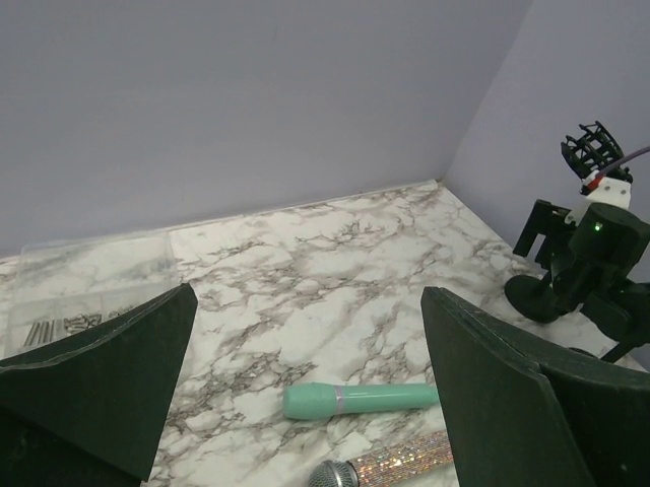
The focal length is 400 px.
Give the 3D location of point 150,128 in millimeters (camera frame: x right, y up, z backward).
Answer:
(-251, 171, -561)

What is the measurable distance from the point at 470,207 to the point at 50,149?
87.3 cm

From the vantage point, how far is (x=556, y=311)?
0.73 m

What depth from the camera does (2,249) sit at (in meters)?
0.57

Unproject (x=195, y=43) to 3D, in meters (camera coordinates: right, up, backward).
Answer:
(-0.172, 0.267, -0.513)

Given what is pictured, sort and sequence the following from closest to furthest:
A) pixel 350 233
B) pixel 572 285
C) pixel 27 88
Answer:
pixel 27 88 → pixel 572 285 → pixel 350 233

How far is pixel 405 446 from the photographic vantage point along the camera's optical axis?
470mm

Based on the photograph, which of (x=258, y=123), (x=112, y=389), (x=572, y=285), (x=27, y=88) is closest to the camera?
(x=112, y=389)

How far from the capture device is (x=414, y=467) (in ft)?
1.51

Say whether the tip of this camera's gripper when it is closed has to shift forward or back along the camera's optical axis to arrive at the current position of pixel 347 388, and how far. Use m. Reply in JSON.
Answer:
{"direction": "forward", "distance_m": 0.362}

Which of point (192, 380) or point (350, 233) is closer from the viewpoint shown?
point (192, 380)

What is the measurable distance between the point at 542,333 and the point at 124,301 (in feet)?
2.29

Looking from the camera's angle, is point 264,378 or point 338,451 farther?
point 264,378

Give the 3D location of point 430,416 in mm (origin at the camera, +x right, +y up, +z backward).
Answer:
(141, -232, -546)

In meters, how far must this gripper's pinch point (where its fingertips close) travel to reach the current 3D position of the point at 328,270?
0.56

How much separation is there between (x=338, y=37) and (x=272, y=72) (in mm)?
118

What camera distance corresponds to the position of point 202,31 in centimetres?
50.8

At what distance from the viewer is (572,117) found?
76.0 centimetres

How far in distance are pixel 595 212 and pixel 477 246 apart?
38.8cm

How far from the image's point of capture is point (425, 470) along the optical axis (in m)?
0.47

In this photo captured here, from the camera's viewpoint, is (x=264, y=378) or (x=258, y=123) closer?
(x=264, y=378)

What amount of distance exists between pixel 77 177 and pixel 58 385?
585 mm

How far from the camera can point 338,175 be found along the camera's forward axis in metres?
0.83

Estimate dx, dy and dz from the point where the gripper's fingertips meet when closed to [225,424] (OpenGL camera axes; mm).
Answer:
(-117, -194, -329)

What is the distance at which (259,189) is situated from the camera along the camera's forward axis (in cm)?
74.5

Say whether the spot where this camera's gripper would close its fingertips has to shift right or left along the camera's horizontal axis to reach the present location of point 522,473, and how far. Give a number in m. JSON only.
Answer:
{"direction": "right", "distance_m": 0.045}

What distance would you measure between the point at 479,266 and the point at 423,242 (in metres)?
0.12
